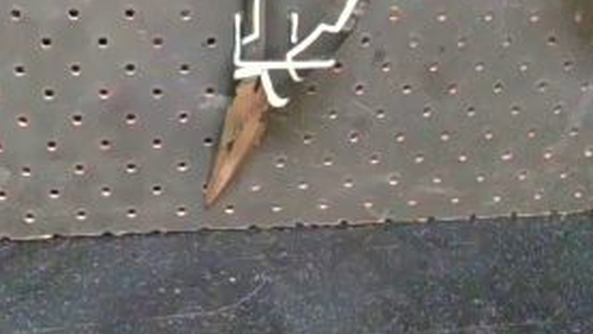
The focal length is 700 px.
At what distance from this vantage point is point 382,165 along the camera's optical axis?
382 millimetres

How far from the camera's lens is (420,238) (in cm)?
39.0

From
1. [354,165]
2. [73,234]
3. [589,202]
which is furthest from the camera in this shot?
[589,202]

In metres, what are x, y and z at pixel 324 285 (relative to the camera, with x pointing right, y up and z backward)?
(0.012, -0.058, -0.348)

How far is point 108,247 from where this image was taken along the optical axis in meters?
0.348

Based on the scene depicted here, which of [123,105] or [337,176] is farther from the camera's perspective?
[337,176]

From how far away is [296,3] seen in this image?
0.333m

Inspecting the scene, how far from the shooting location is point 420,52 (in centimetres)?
36.1

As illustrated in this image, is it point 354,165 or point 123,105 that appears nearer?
point 123,105

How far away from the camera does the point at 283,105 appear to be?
1.077 feet

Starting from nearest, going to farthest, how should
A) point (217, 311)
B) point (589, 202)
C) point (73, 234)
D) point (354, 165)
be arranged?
point (217, 311), point (73, 234), point (354, 165), point (589, 202)

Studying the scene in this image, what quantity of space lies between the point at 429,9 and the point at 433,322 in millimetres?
151

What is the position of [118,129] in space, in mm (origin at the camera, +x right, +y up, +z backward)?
(-88, 18, -334)

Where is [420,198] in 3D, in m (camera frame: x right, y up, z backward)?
(0.067, -0.017, -0.397)

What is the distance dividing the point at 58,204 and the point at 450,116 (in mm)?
210

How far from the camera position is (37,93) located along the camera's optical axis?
1.034 feet

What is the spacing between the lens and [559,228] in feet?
1.367

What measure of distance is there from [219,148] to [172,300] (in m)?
0.080

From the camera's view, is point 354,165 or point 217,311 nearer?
point 217,311

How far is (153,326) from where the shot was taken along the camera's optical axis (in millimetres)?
309

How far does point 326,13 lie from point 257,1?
0.109 feet

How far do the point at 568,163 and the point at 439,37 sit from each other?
0.380ft

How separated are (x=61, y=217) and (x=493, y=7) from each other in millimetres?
243
